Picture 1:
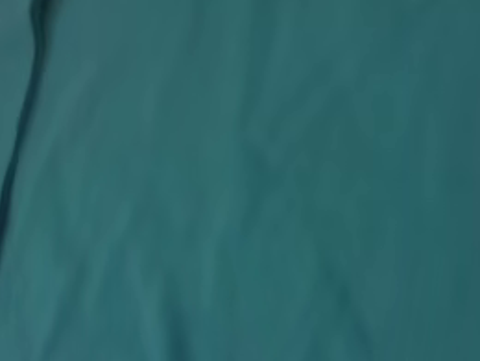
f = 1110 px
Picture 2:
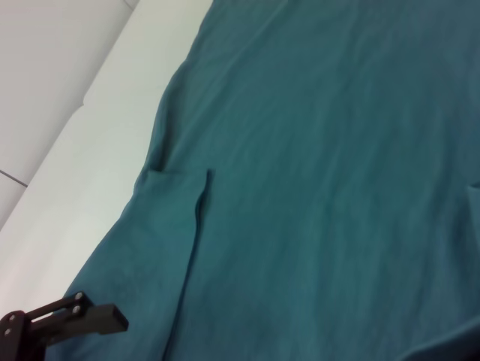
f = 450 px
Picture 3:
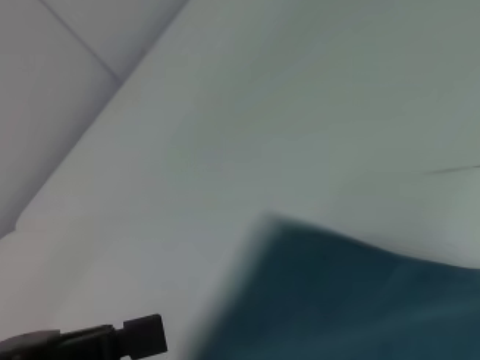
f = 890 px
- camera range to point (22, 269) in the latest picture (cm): 83.6
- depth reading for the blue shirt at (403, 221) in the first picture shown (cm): 28.3
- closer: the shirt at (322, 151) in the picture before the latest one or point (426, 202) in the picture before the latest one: point (426, 202) in the picture before the latest one
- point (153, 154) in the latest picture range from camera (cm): 82.5
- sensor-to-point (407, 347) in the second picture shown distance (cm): 23.0
